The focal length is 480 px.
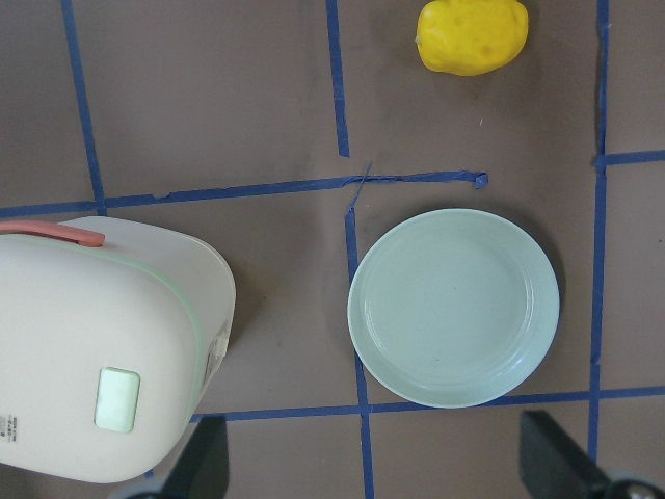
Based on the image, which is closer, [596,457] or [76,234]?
[76,234]

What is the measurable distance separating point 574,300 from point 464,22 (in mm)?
285

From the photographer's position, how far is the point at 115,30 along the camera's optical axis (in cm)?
44.1

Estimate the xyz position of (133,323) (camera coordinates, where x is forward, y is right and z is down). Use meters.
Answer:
(0.307, -0.132, 0.050)

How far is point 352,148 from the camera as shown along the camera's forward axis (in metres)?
0.455

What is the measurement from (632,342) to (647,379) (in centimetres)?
4.6

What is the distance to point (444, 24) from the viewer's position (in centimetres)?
38.1

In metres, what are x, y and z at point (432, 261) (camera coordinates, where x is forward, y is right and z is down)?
(0.466, 0.091, 0.015)

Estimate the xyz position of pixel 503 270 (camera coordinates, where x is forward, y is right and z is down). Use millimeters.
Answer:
(466, 160, 24)

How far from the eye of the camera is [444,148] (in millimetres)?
452

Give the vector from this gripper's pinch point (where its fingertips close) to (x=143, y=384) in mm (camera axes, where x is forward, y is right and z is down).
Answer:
(154, -138, 30)

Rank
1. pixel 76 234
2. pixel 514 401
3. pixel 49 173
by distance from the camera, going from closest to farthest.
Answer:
1. pixel 76 234
2. pixel 49 173
3. pixel 514 401

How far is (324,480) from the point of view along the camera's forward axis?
0.530 metres

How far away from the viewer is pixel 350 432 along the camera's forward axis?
516mm

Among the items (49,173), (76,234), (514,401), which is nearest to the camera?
(76,234)

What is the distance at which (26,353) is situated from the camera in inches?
12.14

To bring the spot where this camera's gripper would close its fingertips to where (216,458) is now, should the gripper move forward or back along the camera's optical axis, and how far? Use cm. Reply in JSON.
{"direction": "back", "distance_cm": 2.6}

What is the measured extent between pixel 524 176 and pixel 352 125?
16.9 cm

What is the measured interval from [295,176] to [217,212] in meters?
0.086

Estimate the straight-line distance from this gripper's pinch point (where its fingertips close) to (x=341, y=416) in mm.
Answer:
374

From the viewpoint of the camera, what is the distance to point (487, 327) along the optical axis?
0.479 metres

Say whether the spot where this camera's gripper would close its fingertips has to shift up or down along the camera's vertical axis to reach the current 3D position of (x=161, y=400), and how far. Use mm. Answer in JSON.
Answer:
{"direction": "down", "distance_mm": 43}

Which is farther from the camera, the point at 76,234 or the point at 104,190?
the point at 104,190

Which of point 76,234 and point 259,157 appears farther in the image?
point 259,157

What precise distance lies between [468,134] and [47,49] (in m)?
0.401

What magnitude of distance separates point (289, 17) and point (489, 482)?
0.518 metres

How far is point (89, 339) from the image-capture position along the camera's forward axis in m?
0.306
